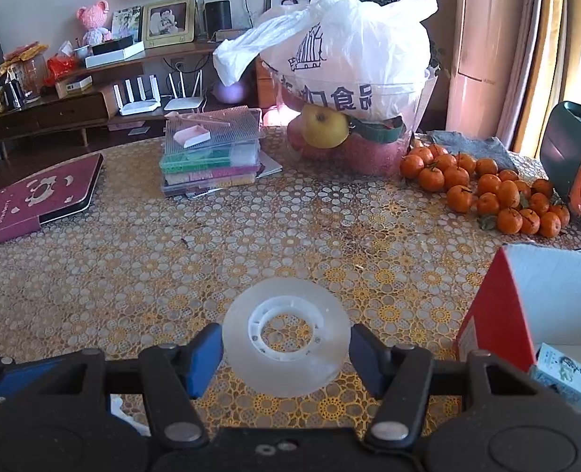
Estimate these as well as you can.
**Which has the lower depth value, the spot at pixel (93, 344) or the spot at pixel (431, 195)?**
the spot at pixel (93, 344)

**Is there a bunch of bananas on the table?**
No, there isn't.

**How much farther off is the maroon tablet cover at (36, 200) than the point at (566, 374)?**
252 millimetres

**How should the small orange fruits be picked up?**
Grip them gently, one at a time, so the skin doesn't get squashed.

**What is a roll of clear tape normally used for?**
Sealing or sticking things together

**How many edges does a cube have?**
Twelve edges

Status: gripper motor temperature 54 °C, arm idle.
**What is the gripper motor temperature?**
54 °C

